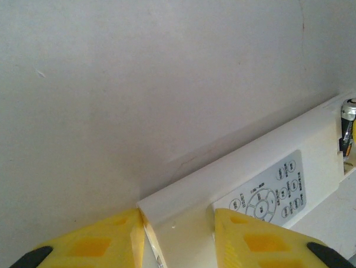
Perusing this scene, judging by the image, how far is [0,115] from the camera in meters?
0.070

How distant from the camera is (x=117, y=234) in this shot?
70 millimetres

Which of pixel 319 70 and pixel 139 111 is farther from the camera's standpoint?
pixel 319 70

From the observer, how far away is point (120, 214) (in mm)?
84

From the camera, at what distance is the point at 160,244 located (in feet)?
0.280

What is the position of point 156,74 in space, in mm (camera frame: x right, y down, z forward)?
(-9, -24, 92)

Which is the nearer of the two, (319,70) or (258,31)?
(258,31)

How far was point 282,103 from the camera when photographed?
0.131 metres

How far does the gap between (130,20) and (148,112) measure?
0.112ft

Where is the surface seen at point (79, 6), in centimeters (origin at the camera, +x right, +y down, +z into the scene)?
(-3.2, -4.2, 7.5)

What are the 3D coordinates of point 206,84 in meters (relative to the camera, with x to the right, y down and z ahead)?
(0.013, -0.022, 0.104)

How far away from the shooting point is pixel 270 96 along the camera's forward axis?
125mm

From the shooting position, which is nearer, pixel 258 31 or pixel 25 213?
pixel 25 213

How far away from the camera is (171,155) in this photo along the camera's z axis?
10.1 cm

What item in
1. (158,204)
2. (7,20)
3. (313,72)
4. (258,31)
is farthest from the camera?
(313,72)

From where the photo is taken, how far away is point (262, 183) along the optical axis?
107mm

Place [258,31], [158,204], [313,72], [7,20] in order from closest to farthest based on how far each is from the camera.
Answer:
[7,20], [158,204], [258,31], [313,72]

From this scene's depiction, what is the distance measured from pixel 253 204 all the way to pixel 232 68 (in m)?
0.063

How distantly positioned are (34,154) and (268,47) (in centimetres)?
11.5

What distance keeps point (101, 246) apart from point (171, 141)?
4.8 centimetres

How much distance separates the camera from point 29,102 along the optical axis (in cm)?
7.3

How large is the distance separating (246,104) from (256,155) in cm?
2.7

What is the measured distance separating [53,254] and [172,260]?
0.046m
